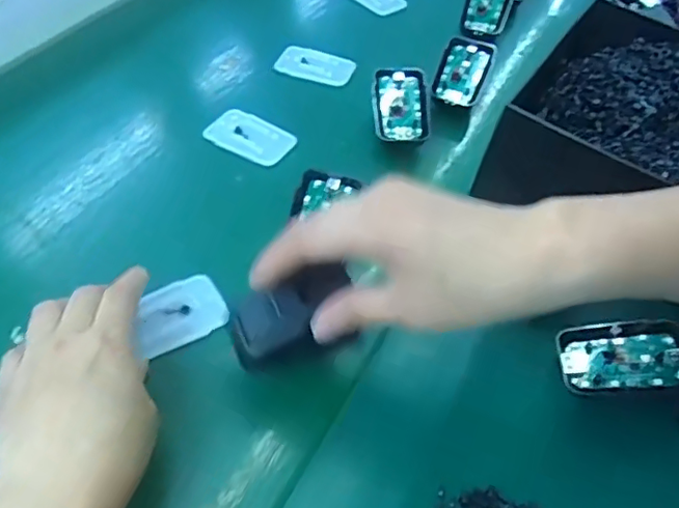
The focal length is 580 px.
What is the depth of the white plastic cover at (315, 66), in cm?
54.2
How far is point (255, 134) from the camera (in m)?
0.470
